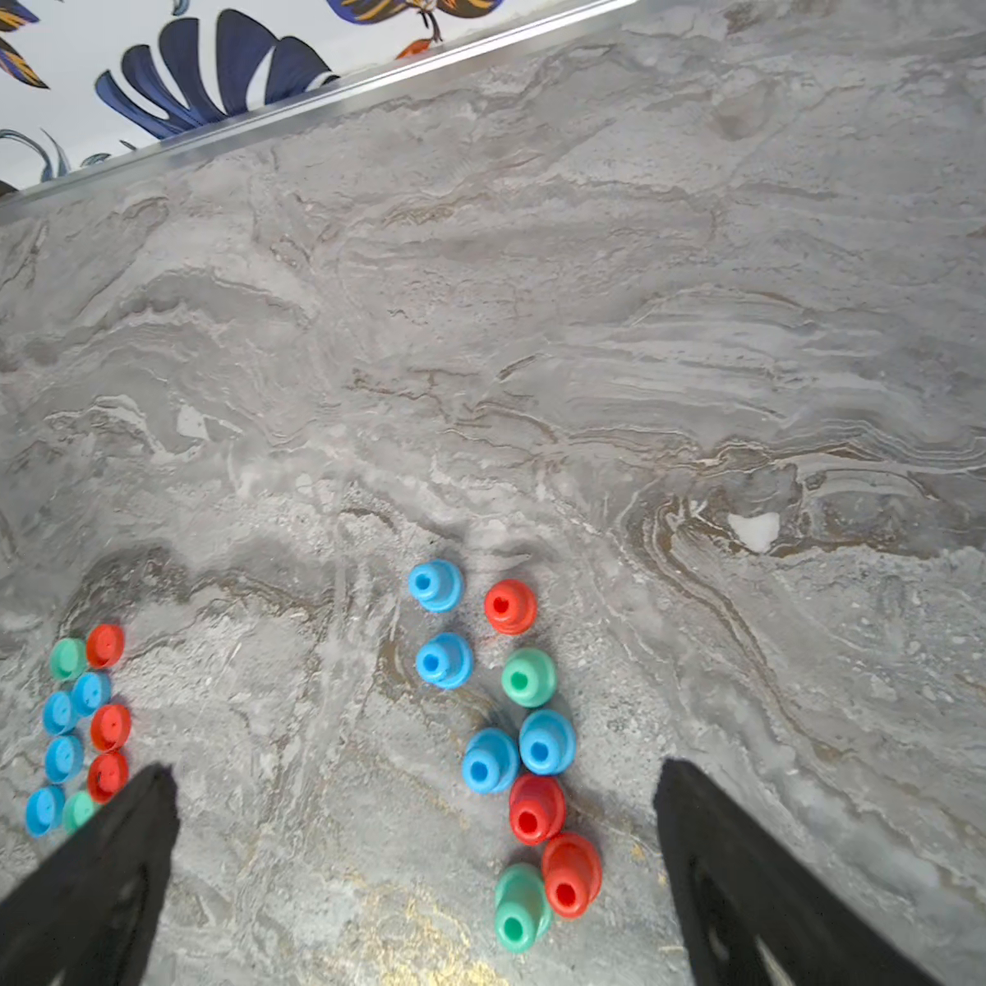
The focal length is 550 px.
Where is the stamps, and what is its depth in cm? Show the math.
Location: (490, 757)
Edges: (490, 729), (490, 793)
Span in pixels = 793 - 729 = 64 px
Actual span ≈ 2.8 cm
Depth = focal length · actual span / span in pixels = 550 · 2.8 / 64 = 24.1 cm
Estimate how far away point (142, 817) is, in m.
0.085
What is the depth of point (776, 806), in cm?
23.7
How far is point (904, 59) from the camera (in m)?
0.297
